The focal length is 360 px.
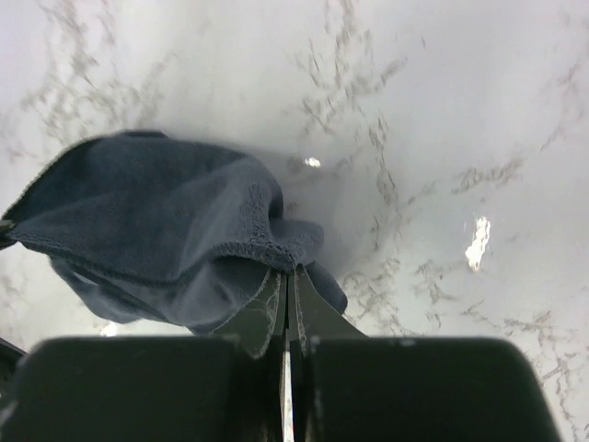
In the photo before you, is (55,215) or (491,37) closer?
(491,37)

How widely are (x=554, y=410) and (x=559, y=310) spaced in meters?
0.06

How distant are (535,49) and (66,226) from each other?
0.30 m

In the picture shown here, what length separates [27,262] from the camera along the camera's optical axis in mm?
403

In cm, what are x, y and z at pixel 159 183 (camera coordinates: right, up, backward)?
(-10.2, 2.9, -27.4)

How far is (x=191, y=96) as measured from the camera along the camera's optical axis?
0.29 metres

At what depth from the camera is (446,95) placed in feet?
0.70

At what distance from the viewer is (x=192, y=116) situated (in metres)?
0.29

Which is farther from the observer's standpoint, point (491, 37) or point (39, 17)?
point (39, 17)

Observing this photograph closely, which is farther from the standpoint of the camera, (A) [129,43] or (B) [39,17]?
(B) [39,17]

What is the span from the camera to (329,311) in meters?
0.09

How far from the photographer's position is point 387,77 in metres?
0.23

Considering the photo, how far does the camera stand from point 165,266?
24.1cm

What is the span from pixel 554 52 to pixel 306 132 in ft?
0.49

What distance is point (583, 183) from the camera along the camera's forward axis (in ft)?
0.64

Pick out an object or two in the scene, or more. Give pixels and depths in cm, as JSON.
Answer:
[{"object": "table", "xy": [442, 92], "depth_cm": 21.6}]

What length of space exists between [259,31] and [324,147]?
0.318 ft

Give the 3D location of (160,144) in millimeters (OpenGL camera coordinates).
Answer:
(-105, 62, -284)
